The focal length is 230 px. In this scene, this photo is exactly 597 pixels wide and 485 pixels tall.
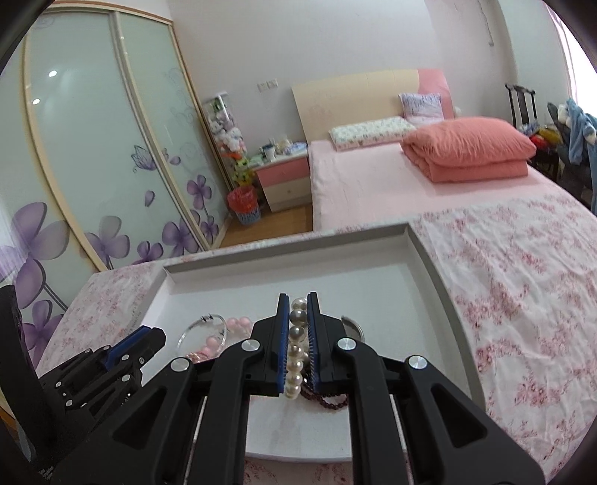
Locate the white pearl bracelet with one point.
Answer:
[297,336]

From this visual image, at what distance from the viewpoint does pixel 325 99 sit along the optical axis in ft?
5.651

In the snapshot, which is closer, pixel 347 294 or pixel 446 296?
pixel 446 296

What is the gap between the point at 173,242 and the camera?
4.485 ft

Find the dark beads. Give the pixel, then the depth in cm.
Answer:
[328, 402], 13.5 cm

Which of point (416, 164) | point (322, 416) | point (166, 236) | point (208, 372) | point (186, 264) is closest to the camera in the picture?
point (208, 372)

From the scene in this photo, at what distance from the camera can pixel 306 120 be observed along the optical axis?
6.026 ft

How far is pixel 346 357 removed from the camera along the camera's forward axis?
7.3 centimetres

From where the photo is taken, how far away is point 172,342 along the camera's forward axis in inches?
8.59

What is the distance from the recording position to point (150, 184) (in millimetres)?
1205

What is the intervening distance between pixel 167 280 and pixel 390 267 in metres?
0.294

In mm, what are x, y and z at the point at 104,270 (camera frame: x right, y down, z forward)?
(-866, 125, 752)

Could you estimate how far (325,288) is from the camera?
232 millimetres

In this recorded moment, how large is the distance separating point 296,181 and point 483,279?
1812 millimetres

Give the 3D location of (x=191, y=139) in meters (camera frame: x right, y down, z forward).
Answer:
(-0.911, -0.881, 1.681)

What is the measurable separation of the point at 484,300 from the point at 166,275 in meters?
0.388

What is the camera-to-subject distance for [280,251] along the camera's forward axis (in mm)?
263

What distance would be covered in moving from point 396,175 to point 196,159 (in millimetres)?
1567

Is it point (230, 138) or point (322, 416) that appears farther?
point (230, 138)
